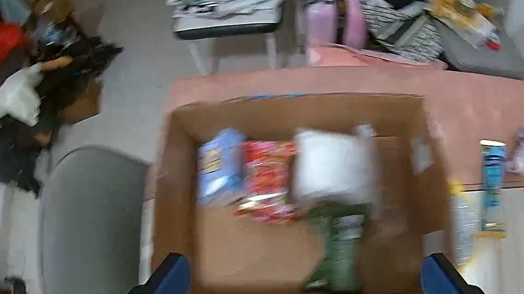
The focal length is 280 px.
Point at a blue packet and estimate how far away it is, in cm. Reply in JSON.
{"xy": [221, 157], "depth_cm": 37.9}
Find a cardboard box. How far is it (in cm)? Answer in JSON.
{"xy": [249, 267], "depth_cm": 37.3}
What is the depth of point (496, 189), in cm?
38.6
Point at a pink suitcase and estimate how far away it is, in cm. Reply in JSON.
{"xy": [328, 5], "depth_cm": 87.7}
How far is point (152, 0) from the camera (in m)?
1.702
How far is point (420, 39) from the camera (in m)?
0.938
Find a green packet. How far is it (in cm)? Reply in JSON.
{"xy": [338, 223], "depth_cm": 34.2}
